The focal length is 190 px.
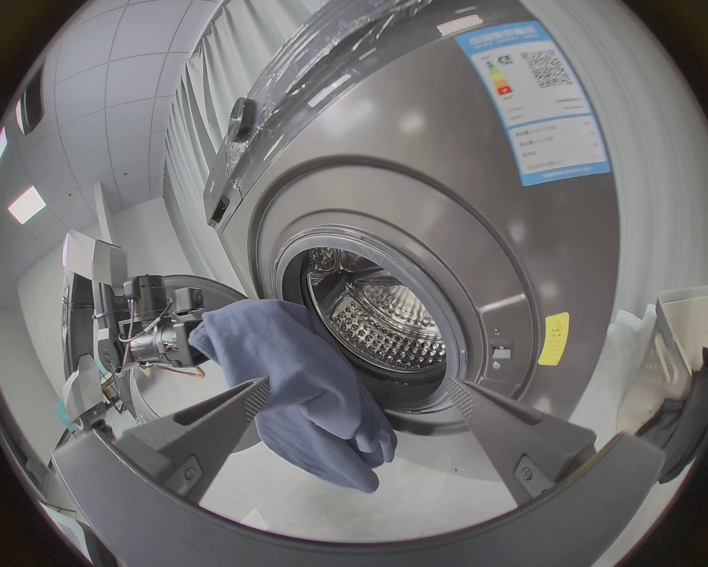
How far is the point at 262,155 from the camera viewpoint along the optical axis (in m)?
0.189

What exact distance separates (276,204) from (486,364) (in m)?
0.308

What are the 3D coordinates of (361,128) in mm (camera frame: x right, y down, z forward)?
(5, -120, 124)

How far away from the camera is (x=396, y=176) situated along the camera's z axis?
0.134 metres

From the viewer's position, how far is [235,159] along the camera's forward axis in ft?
0.696

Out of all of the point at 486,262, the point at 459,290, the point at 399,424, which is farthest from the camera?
the point at 399,424

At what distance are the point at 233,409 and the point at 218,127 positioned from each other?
1.671 meters

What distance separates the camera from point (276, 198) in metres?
0.224

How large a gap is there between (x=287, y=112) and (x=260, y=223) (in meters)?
0.169

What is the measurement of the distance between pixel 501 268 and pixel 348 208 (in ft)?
0.467

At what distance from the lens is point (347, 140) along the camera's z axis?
5.33 inches

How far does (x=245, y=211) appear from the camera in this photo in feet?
0.874

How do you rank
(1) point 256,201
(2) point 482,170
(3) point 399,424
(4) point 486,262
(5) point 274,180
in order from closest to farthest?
(2) point 482,170
(4) point 486,262
(5) point 274,180
(1) point 256,201
(3) point 399,424

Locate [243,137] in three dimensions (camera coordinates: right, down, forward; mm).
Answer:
(-136, -178, 179)

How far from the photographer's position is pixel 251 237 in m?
0.298

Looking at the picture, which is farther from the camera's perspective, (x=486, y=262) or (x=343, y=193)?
(x=343, y=193)

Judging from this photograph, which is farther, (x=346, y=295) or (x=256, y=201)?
(x=346, y=295)

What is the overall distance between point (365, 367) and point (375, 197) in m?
0.351

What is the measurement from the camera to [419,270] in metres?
0.160

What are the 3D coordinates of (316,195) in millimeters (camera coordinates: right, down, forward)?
(-40, -93, 190)

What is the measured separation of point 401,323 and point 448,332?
0.414 meters

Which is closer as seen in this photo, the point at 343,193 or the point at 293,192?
the point at 343,193

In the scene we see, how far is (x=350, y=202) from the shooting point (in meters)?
0.174
